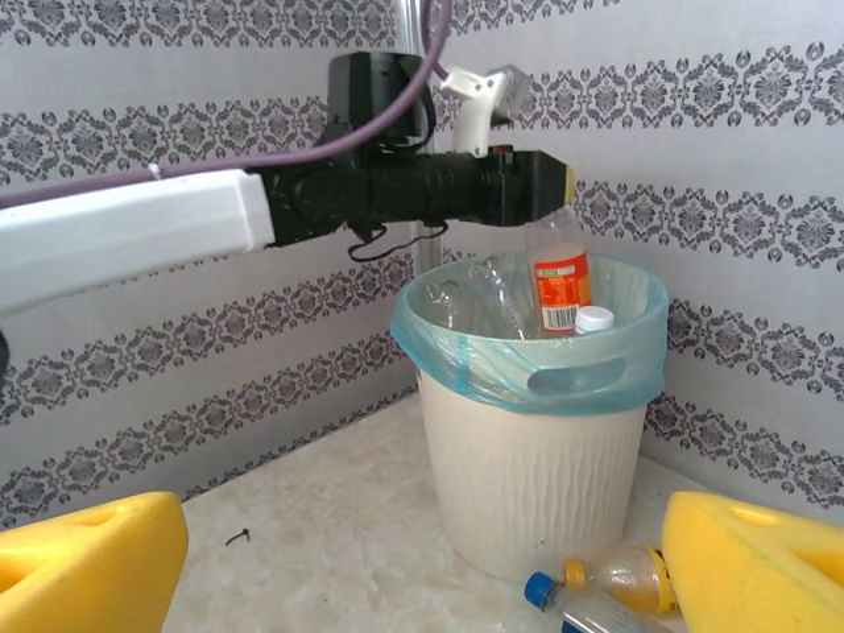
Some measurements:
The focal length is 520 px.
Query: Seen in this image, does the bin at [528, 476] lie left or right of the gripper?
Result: right
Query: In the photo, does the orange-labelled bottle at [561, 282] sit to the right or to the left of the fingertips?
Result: right
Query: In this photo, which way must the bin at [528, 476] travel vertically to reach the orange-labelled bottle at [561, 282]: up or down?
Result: up
